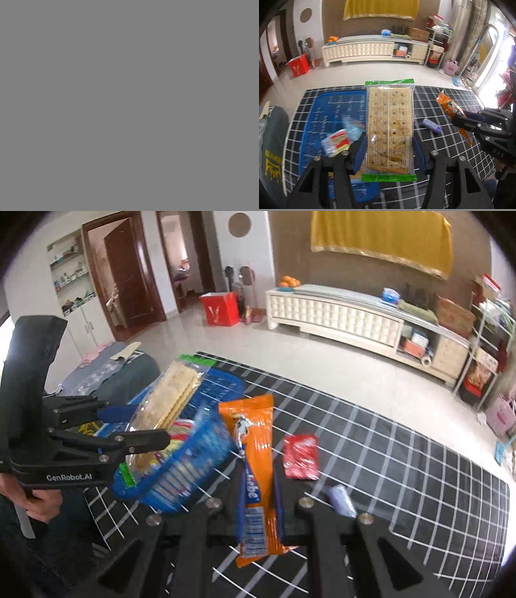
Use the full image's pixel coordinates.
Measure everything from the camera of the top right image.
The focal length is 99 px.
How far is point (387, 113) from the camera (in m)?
0.115
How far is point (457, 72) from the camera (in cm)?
153.9
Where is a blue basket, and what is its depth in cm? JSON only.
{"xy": [323, 103], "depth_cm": 24.4}
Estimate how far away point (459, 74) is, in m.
1.375
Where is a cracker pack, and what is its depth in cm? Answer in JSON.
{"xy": [389, 127], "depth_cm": 11.1}
